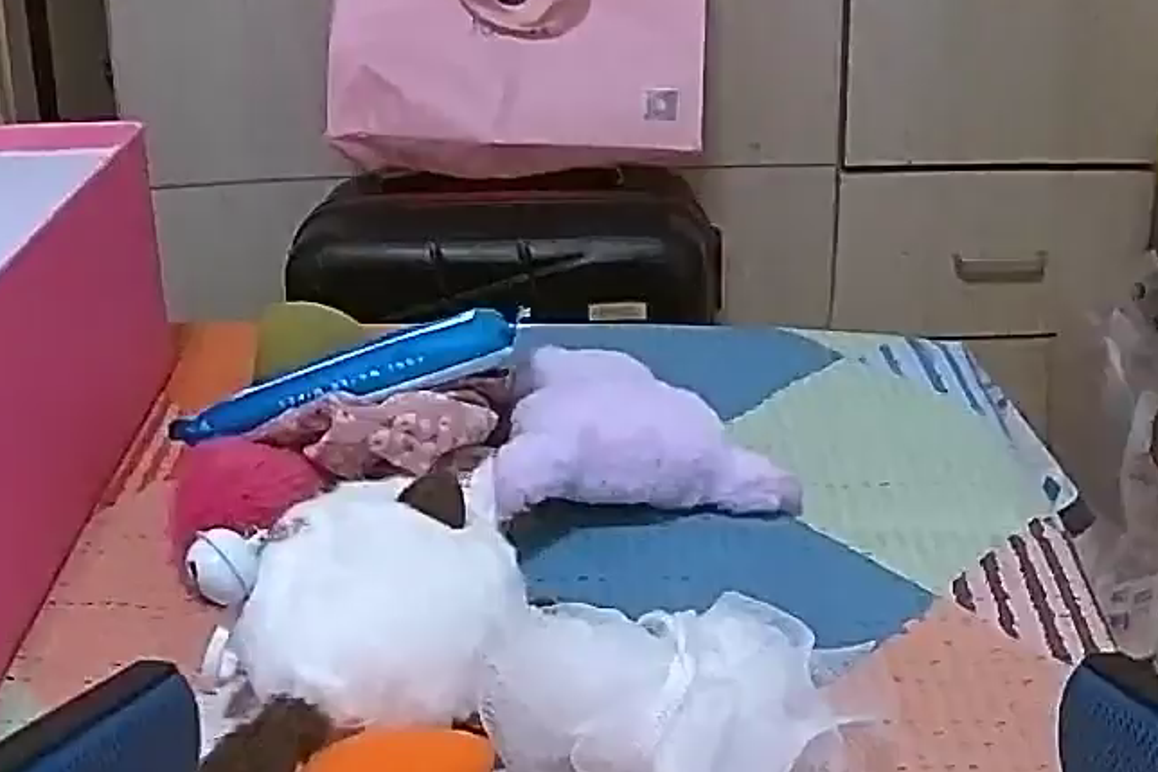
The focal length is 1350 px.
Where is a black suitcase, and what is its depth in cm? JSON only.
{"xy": [601, 245], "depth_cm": 108.1}
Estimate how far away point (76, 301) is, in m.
0.45
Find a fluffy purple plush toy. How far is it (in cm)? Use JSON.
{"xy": [601, 430], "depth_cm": 44.5}
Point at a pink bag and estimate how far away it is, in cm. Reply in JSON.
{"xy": [520, 9], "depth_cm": 109.1}
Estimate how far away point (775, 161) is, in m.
1.28
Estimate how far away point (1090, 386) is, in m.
1.32
